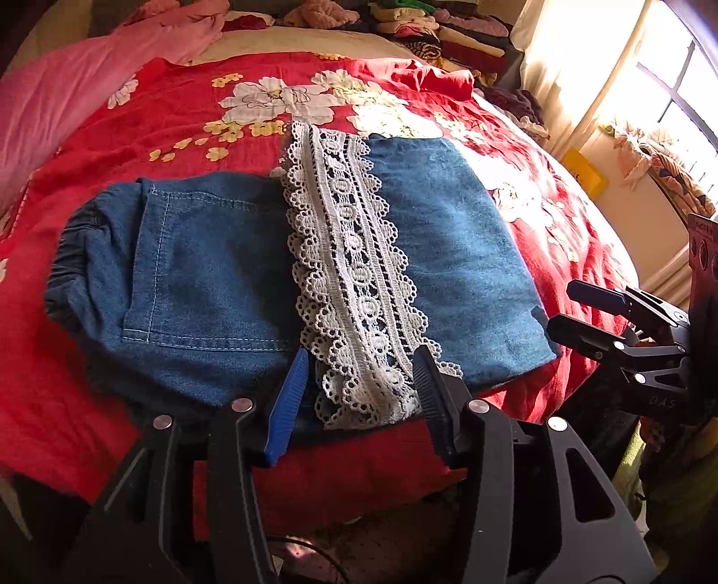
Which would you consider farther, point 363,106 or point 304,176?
point 363,106

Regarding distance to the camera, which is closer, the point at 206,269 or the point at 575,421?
the point at 206,269

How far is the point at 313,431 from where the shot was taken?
11.7 centimetres

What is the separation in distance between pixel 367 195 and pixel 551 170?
47.5 centimetres

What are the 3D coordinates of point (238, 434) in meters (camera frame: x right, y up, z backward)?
(-0.033, -0.040, -0.062)

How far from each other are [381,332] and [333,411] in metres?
0.05

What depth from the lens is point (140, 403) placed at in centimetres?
9.3

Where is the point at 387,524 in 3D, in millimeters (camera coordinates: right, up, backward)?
(42, -334, -281)

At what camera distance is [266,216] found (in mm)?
169

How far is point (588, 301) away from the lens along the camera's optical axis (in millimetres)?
167

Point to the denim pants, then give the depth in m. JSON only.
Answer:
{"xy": [202, 279], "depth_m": 0.131}

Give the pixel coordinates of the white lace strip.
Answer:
(355, 270)

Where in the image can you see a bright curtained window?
[673,81]

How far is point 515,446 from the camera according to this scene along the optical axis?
62 mm

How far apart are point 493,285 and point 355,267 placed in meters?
0.11

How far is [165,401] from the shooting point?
0.09 metres

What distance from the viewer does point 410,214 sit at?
0.19 m

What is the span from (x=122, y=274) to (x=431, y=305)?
18.1cm

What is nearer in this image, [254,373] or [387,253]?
[254,373]

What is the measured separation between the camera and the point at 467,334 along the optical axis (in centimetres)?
16.6
